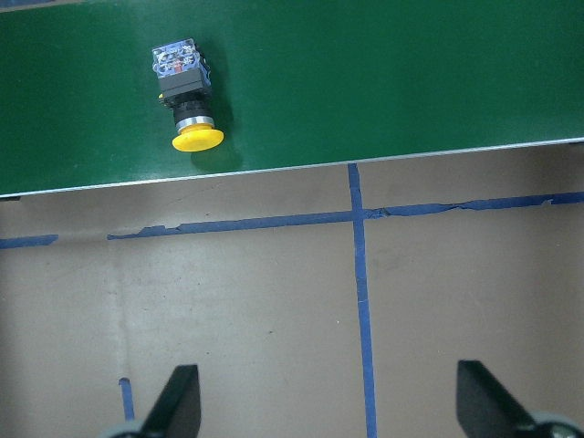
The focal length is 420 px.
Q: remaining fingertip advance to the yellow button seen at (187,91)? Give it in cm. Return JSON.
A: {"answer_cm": 16.5}
